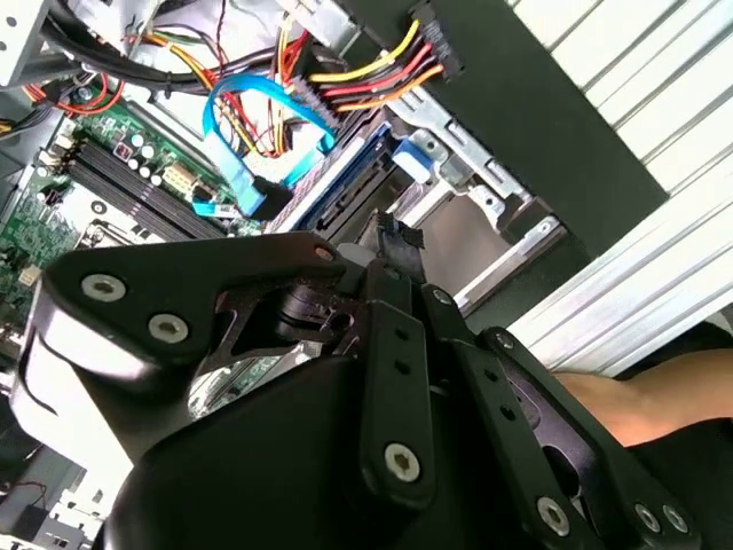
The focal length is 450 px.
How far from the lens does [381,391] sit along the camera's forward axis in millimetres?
75

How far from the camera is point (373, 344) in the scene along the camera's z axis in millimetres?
87

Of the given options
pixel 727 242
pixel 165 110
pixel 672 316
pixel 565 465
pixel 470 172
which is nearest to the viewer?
pixel 565 465

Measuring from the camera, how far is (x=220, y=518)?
0.176 ft

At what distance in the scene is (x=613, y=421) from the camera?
16.71 inches

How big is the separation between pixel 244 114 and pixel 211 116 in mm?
105

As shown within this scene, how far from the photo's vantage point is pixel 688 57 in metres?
0.308

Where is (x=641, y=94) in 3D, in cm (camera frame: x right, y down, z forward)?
(19.8, -12.7, 32.0)

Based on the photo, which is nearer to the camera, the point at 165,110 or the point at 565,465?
the point at 565,465

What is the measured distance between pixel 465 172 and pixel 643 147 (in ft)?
0.745

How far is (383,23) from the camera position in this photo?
0.480ft

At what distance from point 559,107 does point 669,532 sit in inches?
5.20

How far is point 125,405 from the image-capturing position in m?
0.068

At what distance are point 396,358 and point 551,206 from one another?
121 millimetres

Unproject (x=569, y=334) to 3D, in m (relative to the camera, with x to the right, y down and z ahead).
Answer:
(0.194, 0.058, 0.427)

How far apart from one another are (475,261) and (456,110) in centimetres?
9.1

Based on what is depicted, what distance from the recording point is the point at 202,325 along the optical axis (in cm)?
7.4

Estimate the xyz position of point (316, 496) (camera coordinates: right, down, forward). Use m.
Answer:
(-0.007, 0.031, 0.062)

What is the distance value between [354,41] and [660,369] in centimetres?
48.3

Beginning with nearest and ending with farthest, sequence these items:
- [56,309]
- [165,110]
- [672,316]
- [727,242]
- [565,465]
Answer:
[56,309], [565,465], [165,110], [727,242], [672,316]

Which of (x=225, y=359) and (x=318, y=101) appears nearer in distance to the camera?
(x=225, y=359)

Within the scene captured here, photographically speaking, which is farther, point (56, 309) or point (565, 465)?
point (565, 465)

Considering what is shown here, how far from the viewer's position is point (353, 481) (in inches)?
2.45
